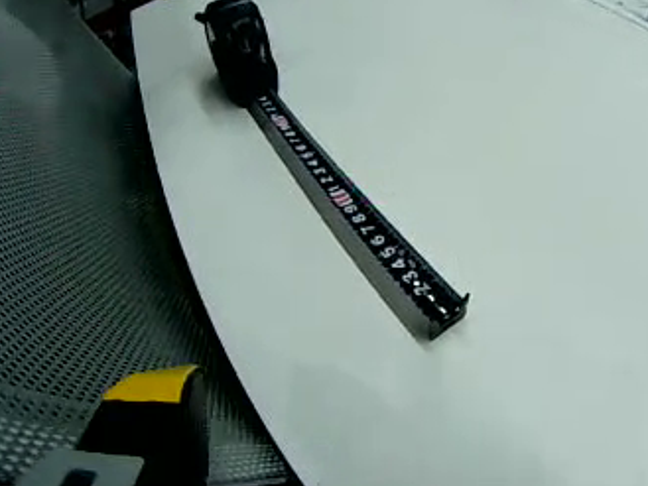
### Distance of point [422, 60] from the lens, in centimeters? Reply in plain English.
The distance between the lens and point [422, 60] is 36.3 centimeters.

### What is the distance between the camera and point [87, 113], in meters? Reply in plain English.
In this image, the depth of point [87, 113] is roughly 0.298 meters.

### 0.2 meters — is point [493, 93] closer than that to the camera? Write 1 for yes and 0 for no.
0

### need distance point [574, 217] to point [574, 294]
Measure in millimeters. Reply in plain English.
The real-world distance between point [574, 217] and point [574, 294] is approximately 58 millimeters.

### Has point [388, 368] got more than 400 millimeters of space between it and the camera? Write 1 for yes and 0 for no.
0

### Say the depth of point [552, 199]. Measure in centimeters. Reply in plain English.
Measured from the camera, point [552, 199] is 24.6 centimeters away.

